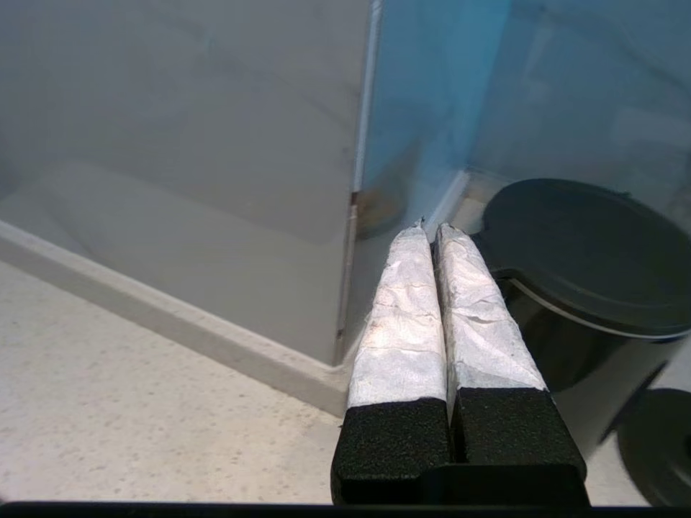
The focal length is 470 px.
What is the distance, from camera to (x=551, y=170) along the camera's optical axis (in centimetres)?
56.3

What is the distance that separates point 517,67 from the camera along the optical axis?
518 millimetres

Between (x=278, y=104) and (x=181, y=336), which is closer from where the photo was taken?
(x=278, y=104)

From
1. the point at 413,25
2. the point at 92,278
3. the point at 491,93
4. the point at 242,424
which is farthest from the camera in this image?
the point at 491,93

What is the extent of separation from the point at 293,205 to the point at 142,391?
0.23 m

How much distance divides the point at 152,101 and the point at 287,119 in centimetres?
10.1

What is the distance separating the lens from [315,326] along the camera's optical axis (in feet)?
1.20

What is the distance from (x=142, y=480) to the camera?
1.155ft

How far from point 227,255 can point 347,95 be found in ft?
0.57

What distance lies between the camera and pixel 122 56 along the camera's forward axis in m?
0.30

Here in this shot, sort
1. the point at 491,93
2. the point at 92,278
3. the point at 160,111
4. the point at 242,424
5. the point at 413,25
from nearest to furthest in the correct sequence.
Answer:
the point at 413,25 < the point at 160,111 < the point at 242,424 < the point at 92,278 < the point at 491,93

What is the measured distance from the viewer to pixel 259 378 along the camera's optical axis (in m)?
0.42

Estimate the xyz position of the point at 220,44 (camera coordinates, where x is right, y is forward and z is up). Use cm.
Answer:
(-6.8, 26.4, 11.7)

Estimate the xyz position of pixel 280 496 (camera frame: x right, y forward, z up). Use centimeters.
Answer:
(-4.8, 34.8, -17.6)

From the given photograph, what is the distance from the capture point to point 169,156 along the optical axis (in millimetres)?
333

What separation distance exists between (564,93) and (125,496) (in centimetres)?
56.6

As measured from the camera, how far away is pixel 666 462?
0.36 m

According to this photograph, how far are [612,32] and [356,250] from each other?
0.39 m

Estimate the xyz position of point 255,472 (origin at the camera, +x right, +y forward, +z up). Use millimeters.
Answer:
(-68, 362, -164)

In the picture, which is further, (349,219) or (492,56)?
(492,56)

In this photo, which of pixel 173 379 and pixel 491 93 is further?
pixel 491 93

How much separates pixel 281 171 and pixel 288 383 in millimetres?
197

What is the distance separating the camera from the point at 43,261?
0.48 metres
